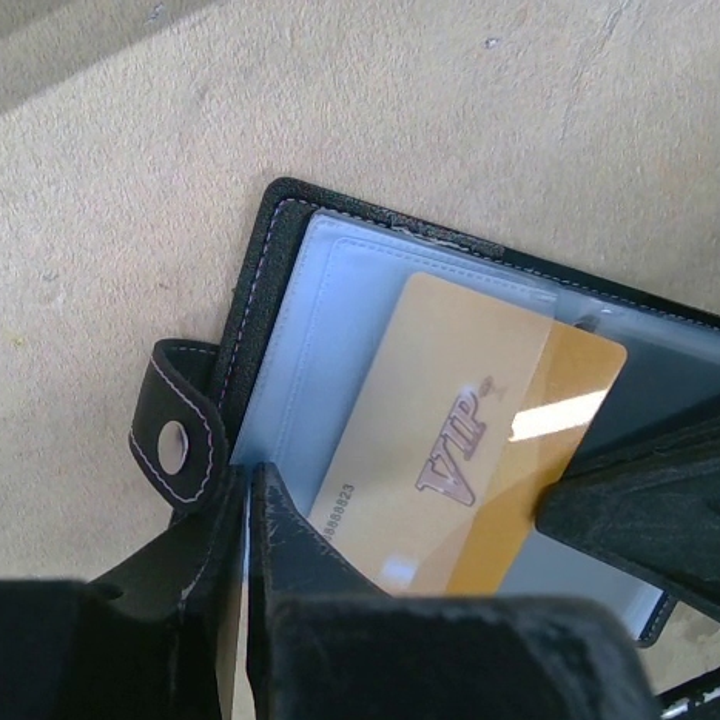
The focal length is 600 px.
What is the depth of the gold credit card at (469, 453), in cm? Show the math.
True span ≈ 5.2 cm
Edges: (355, 405), (545, 485)
Apparent span = sqrt((545 - 355)^2 + (485 - 405)^2) = 206 px
Depth = focal length * true span / apparent span = 600 * 5.2 / 206 = 15.1 cm
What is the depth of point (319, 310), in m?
0.14
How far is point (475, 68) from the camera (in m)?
0.13
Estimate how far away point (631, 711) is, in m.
0.03
